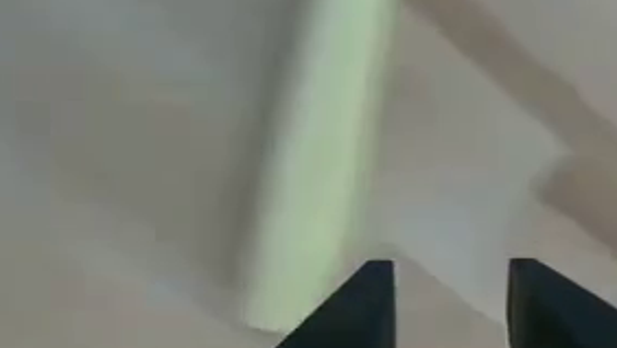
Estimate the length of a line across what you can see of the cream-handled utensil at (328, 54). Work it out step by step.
True size ≈ 2.0 cm
Edges: (295, 48), (385, 65)
Size in pixels = sqrt((385 - 295)^2 + (65 - 48)^2) = 92 px
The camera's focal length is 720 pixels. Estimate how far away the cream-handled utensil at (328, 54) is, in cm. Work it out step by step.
Depth = focal length * true size / size in pixels = 720 * 2.0 / 92 = 15.7 cm
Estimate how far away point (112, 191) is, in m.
0.151
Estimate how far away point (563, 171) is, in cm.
17.2
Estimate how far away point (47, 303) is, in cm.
15.5
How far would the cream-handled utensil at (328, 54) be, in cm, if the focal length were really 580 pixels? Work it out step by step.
Depth = focal length * true size / size in pixels = 580 * 2.0 / 92 = 12.6 cm
